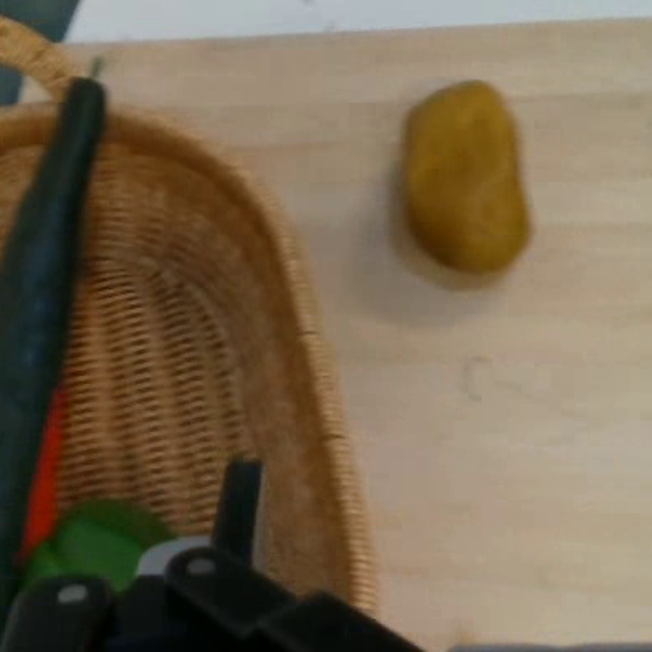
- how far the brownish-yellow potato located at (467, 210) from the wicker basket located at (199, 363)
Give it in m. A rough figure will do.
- 0.15 metres
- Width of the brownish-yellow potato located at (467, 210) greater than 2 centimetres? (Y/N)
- Y
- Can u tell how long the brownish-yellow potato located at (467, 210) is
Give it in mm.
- 87 millimetres
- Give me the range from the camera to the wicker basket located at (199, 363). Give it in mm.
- 480 millimetres
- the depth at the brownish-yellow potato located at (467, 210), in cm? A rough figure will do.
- 44 centimetres
